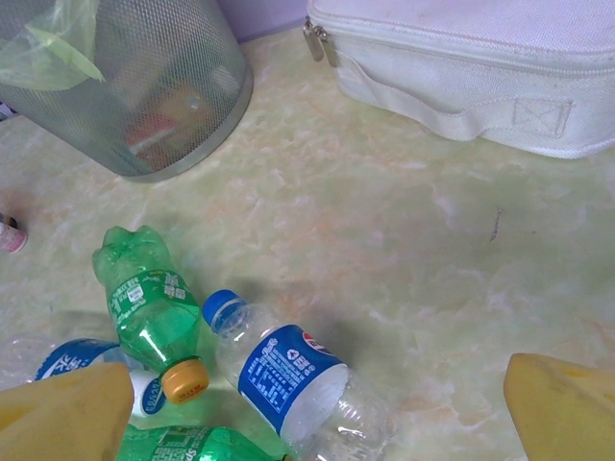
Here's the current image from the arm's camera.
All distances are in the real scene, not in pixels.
Distance from point x=235, y=230 to point x=443, y=178? Round it. -> roughly 0.19 m
Is it point x=517, y=419 or point x=443, y=178 that's farther from the camera? -> point x=443, y=178
Could you check which is nearer to the camera, point x=580, y=159 or point x=309, y=122? -> point x=580, y=159
what's the real distance point x=309, y=122 to point x=517, y=419
Round it. -> roughly 0.33 m
